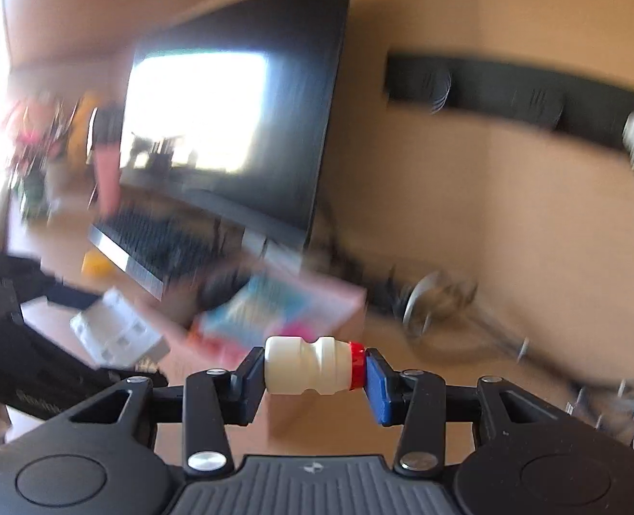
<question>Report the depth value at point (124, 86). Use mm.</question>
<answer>Point (124, 86) sits 1293 mm from the camera.</answer>
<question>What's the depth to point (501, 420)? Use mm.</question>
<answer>From where the picture was taken, point (501, 420) is about 66 mm away.</answer>
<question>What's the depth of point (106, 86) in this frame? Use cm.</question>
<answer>From the lens, point (106, 86) is about 141.8 cm away.</answer>
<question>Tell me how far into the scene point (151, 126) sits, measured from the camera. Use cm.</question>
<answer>The distance between the lens and point (151, 126) is 75.0 cm.</answer>
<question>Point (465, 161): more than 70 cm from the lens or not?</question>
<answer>No.</answer>
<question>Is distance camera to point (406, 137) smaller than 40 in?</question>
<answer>Yes.</answer>
